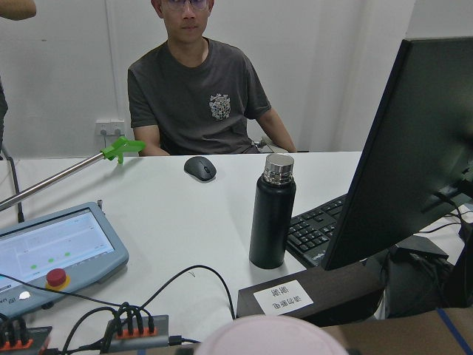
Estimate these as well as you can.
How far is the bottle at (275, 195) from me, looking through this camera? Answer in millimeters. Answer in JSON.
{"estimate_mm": 578}
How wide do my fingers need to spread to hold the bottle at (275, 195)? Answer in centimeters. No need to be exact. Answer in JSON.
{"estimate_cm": 7}
